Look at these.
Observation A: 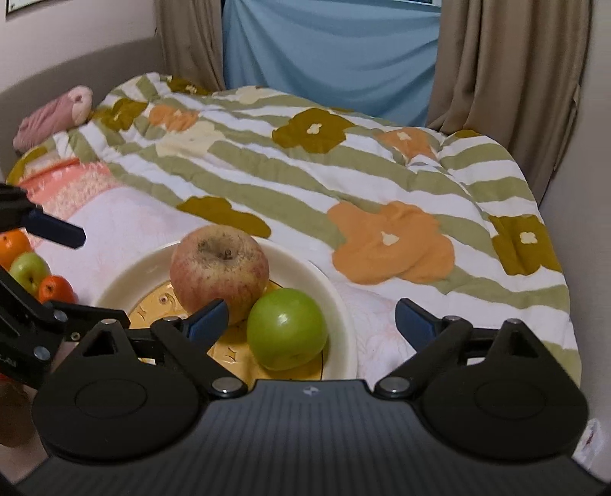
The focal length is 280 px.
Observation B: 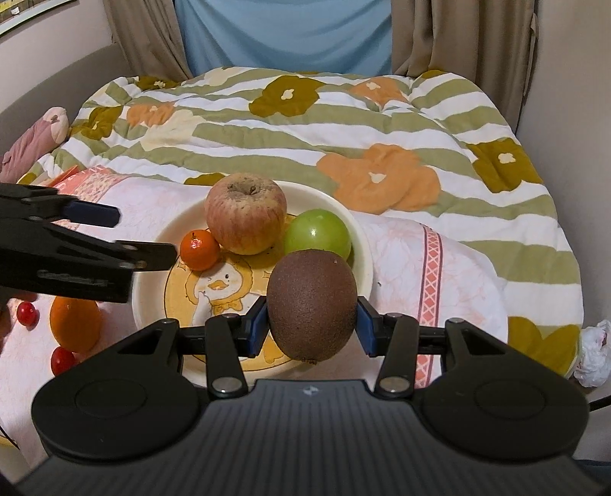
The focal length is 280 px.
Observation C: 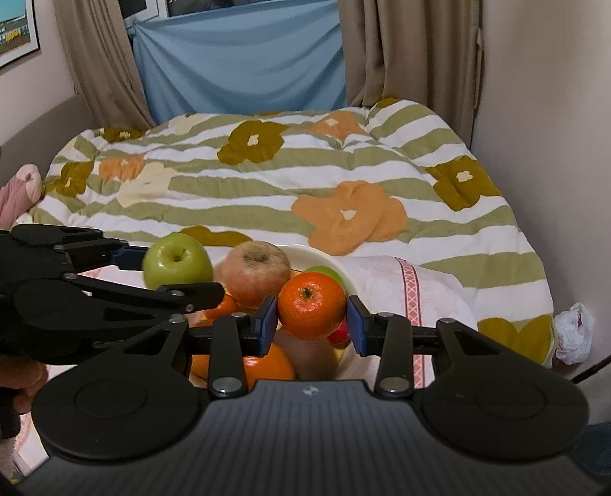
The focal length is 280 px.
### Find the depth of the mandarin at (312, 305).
Maybe 129 mm.

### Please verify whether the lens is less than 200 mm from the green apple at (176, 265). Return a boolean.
True

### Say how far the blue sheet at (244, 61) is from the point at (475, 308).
That's roughly 1434 mm.

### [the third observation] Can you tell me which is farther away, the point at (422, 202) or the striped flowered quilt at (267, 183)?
The striped flowered quilt at (267, 183) sits farther back.

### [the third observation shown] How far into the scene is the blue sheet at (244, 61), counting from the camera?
Depth: 1229 mm.

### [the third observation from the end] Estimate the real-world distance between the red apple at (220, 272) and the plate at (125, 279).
Approximately 103 mm.

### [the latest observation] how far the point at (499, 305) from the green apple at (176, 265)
The distance is about 540 mm.

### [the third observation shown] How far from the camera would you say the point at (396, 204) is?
The point at (396, 204) sits about 667 mm away.

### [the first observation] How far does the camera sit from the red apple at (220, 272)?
I'd say 167 mm.

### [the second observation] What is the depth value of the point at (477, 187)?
The camera is 547 mm from the point at (477, 187).

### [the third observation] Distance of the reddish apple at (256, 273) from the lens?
The camera is 263 mm from the reddish apple at (256, 273).

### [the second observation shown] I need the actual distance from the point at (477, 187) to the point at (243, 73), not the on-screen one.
About 971 mm, straight-line.

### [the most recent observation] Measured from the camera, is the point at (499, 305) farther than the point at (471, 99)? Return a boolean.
False

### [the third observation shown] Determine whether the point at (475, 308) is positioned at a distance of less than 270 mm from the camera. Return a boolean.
False

